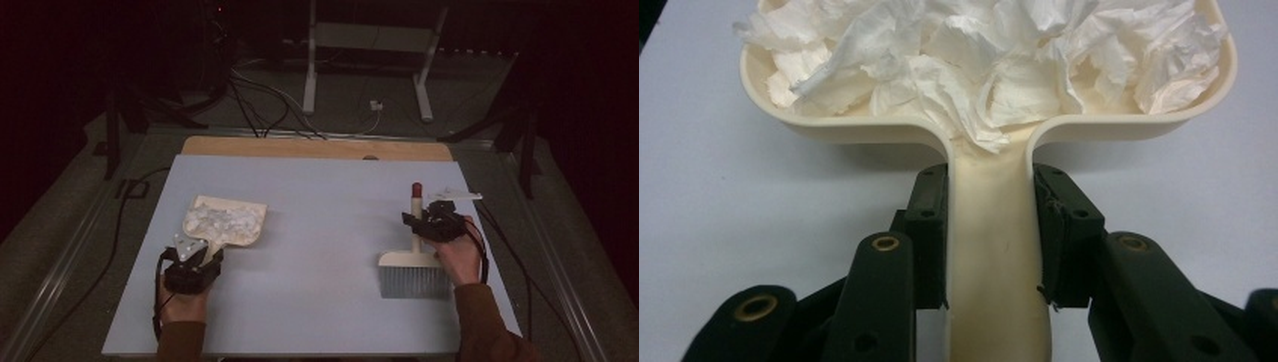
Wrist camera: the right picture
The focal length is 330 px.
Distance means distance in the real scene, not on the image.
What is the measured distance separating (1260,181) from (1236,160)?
0.015m

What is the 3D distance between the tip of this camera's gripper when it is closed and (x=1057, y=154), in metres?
0.080

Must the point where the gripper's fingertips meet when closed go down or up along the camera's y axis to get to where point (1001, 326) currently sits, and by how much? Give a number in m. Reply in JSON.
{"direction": "down", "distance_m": 0.030}

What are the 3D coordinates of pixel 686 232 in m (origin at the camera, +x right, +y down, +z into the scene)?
(-0.122, 0.023, 0.146)

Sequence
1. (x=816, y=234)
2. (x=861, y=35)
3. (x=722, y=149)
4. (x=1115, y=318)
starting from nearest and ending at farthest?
(x=1115, y=318)
(x=861, y=35)
(x=816, y=234)
(x=722, y=149)

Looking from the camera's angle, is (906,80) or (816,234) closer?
(906,80)

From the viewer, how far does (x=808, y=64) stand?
0.423 ft

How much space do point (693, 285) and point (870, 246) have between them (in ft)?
0.378

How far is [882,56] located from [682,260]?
0.122 meters

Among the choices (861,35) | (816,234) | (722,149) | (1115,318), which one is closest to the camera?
(1115,318)

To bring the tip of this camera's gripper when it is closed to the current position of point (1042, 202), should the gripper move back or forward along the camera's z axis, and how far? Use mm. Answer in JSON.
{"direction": "back", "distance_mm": 24}

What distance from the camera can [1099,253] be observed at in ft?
0.231

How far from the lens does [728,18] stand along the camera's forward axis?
0.767 ft

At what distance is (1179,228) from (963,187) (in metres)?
0.118

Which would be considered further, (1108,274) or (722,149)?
(722,149)

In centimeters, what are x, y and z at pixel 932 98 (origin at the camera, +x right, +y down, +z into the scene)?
(-0.9, -2.9, 11.6)

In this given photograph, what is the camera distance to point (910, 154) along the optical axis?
0.173m

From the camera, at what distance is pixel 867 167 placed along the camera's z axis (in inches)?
6.59

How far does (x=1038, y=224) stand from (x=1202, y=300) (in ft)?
0.135

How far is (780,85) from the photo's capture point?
0.120m

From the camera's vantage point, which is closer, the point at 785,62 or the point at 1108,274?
the point at 1108,274

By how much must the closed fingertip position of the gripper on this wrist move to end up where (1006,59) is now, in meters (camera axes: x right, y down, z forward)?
(0.008, -0.051, 0.003)

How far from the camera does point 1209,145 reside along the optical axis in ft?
0.604

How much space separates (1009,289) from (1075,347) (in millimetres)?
59

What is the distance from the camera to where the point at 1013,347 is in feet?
0.264

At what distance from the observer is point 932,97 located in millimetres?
117

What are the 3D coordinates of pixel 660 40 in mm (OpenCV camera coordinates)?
(-199, -93, 217)
